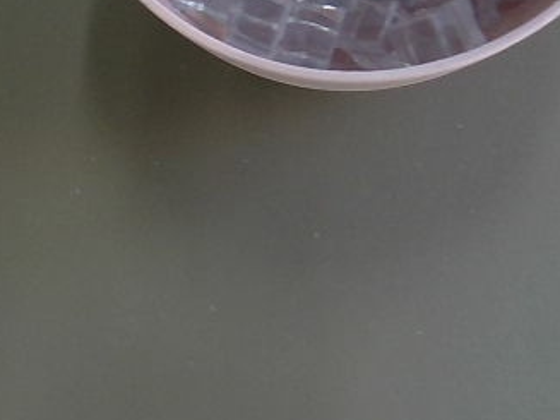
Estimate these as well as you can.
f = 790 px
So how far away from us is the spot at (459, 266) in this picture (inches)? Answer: Approx. 13.4 in.
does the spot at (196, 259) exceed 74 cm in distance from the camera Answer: No.
